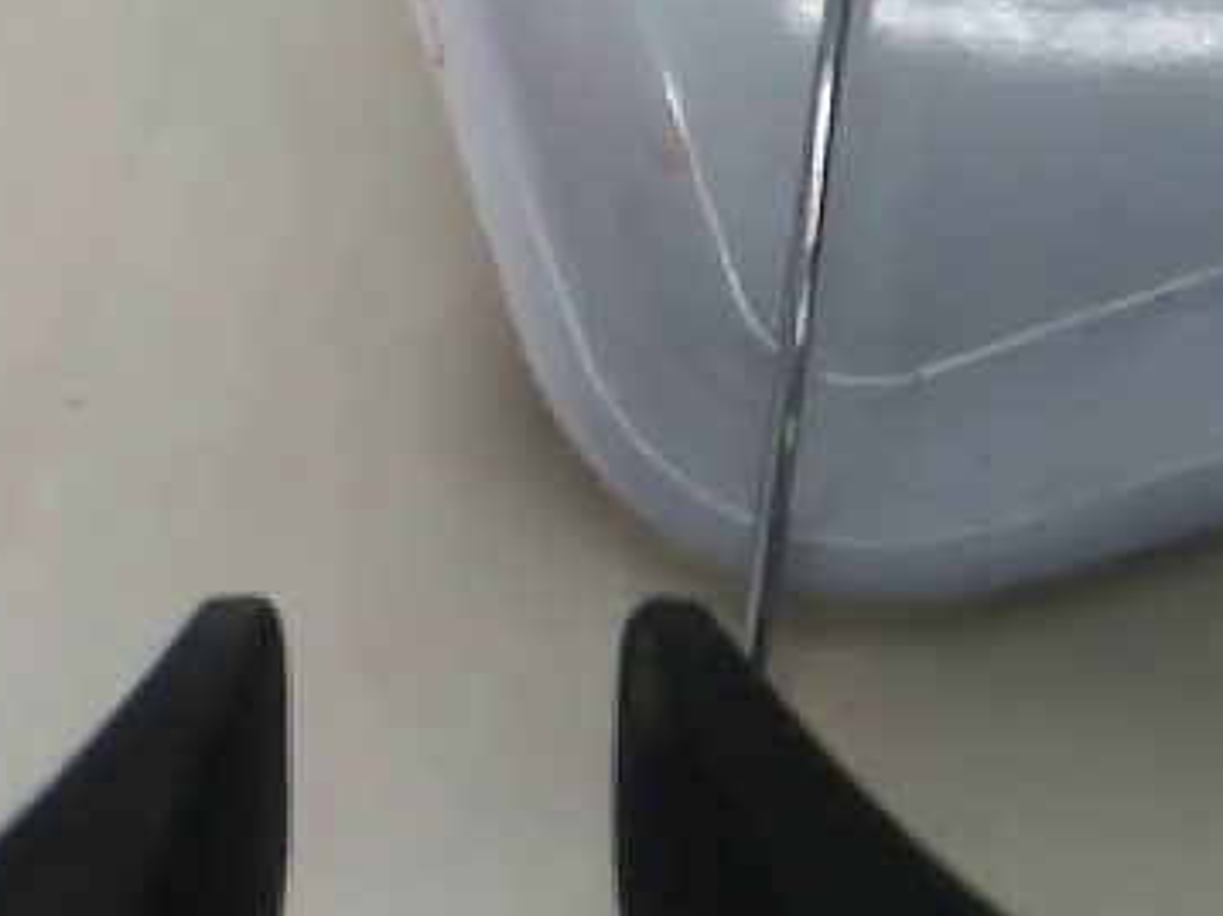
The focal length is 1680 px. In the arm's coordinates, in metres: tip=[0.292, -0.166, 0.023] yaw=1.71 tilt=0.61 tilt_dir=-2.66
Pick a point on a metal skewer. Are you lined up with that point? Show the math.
Metal skewer: pixel (811, 193)
Where the gripper would land if it went straight down: (548, 699)
Error right in the image ≈ 0.026 m
Error up in the image ≈ 0.046 m
Image right, in the arm's axes = (cos(yaw), sin(yaw)) = (cos(1.71), sin(1.71)) = (-0.139, 0.990)
Image up, in the arm's axes = (-sin(yaw), cos(yaw)) = (-0.990, -0.139)
Move = error right × image right + error up × image up = 0.026 × (-0.139, 0.990) + 0.046 × (-0.990, -0.139) = (-0.049, 0.019) m
Target = tip + move = (0.292, -0.166) + (-0.049, 0.019) = (0.243, -0.147) m
Length of the move = √((-0.049)² + 0.019²) = 0.053 m
Lined up (within 0.02 m)? 0.053 ≥ 0.02, so no
